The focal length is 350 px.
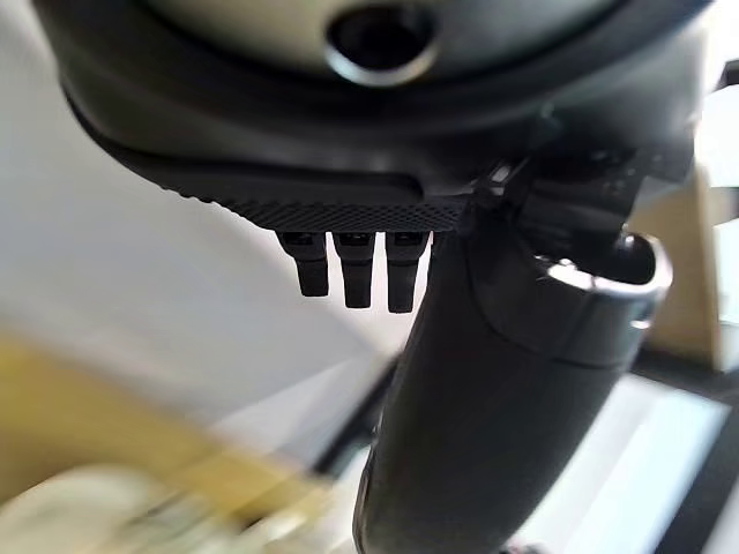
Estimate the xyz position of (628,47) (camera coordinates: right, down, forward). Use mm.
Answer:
(30, -30, 43)

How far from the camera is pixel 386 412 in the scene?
85 mm

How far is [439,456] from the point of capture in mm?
72

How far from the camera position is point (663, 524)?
22.1 centimetres

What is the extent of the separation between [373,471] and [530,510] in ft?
0.122

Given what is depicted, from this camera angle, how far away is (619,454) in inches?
9.87

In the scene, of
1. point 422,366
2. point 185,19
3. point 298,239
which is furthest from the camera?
point 298,239

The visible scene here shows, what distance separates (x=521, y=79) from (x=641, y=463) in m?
0.292

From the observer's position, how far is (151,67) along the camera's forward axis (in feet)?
0.153

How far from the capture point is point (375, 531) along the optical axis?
90 mm

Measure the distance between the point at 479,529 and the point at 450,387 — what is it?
1.44 inches

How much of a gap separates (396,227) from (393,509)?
0.068 m

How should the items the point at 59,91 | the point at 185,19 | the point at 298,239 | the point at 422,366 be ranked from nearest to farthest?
the point at 185,19 → the point at 422,366 → the point at 298,239 → the point at 59,91

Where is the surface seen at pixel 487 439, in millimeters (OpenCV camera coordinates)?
(19, 28, 66)

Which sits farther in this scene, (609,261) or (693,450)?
(693,450)

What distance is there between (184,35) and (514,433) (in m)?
0.080

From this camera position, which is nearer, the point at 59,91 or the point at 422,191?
the point at 422,191

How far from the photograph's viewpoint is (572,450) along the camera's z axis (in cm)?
6.5

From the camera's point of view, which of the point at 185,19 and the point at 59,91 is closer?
the point at 185,19

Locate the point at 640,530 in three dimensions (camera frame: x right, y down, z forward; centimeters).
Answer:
(16.1, 15.1, 22.1)

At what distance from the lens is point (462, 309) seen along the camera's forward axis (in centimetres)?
6.1

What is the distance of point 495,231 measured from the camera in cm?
5.5
